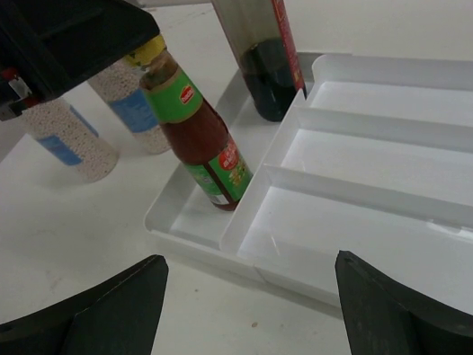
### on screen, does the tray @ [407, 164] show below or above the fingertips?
above

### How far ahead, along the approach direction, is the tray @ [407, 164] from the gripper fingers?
roughly 17.4 cm

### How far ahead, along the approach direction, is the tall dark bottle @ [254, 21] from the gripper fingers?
roughly 26.1 cm

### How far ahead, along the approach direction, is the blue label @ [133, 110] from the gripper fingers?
roughly 27.1 cm

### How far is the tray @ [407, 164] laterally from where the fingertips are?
14.6 cm to the right

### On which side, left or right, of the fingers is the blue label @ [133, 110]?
left

